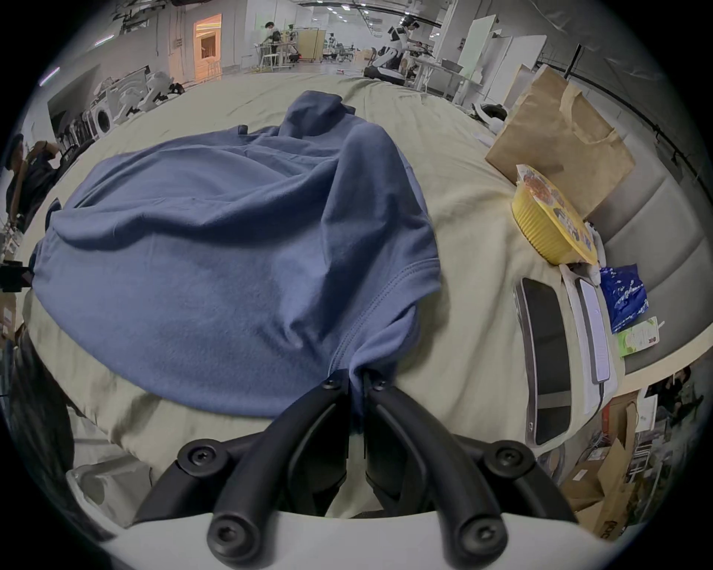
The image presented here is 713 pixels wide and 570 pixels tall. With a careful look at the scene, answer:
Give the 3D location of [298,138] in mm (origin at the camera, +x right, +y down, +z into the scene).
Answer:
(-75, -190, 224)

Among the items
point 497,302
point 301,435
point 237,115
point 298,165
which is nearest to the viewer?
point 301,435

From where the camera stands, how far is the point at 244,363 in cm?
10.5

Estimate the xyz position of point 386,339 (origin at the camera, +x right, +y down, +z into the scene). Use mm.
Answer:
(16, 29, 111)

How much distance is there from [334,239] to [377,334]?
61 millimetres

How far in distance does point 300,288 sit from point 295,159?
0.156 metres

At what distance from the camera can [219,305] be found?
117mm

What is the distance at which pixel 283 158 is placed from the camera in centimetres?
19.2

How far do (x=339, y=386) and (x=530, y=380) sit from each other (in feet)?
0.542

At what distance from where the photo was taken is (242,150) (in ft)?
0.623

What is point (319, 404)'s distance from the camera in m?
0.072

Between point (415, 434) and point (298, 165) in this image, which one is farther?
point (298, 165)

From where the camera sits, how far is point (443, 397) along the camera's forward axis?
0.382 feet

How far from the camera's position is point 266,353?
11.0cm

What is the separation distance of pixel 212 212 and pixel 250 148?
0.116 metres

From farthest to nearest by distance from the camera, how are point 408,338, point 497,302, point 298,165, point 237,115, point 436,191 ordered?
1. point 237,115
2. point 436,191
3. point 298,165
4. point 497,302
5. point 408,338

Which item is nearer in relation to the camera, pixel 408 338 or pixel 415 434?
pixel 415 434

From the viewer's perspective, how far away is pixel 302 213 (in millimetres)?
155

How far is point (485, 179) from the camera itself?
0.272m

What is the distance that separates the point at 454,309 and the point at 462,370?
0.046 meters

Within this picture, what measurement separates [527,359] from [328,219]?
0.197 metres

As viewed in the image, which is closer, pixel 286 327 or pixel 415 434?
pixel 415 434

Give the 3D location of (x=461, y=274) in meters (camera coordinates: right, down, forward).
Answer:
(0.089, -0.009, 0.165)
